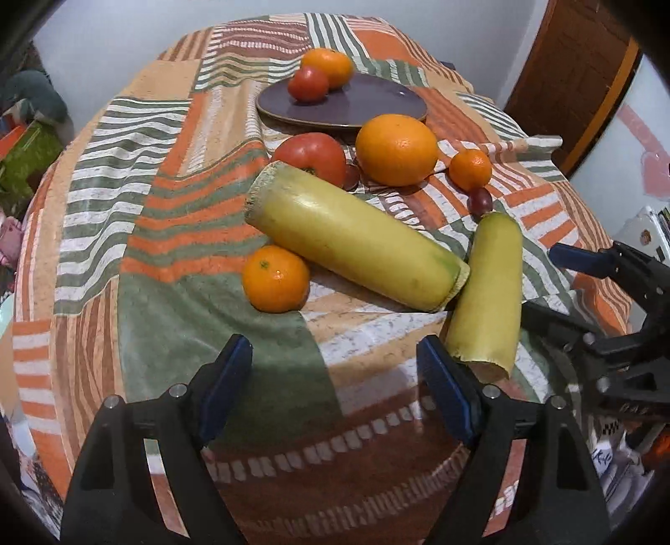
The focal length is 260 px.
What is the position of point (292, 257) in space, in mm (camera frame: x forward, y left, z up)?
(118, 20, 6)

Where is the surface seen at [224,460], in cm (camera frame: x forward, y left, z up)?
(8.1, 4.8, -8.2)

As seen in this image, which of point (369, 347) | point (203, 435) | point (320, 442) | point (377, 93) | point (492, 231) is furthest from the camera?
point (377, 93)

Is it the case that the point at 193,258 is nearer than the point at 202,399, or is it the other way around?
the point at 202,399

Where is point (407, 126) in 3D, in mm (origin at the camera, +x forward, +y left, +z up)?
(157, -50, 101)

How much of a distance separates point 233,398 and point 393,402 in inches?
2.59

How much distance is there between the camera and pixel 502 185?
0.188 m

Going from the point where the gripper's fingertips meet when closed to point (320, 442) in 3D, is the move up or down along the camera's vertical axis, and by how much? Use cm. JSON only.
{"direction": "down", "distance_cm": 3.6}

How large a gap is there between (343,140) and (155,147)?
19.6cm

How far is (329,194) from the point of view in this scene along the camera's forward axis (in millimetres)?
111

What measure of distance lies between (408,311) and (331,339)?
0.041m

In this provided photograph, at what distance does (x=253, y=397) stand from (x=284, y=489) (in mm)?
44

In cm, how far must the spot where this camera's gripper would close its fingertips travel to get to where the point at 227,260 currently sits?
7.6

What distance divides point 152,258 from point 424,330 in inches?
6.45

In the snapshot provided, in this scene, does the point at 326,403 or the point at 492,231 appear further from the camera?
the point at 492,231

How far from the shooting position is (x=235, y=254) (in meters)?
0.144

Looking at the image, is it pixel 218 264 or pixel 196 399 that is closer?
pixel 196 399

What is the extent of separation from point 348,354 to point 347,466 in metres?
0.050

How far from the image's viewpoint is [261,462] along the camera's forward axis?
0.082 m

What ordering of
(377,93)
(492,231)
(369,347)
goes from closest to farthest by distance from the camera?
1. (369,347)
2. (492,231)
3. (377,93)

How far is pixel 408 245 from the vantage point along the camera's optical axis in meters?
0.112

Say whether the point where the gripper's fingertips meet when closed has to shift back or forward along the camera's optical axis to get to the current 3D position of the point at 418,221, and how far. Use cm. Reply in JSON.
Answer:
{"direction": "forward", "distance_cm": 3.7}

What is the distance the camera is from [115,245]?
4.80 inches

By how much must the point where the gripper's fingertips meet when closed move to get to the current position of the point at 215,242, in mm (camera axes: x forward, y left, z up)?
(18, 75, 52)

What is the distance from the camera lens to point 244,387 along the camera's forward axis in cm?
9.9

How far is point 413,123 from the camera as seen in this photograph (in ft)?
0.525

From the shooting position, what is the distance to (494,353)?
8.4 cm
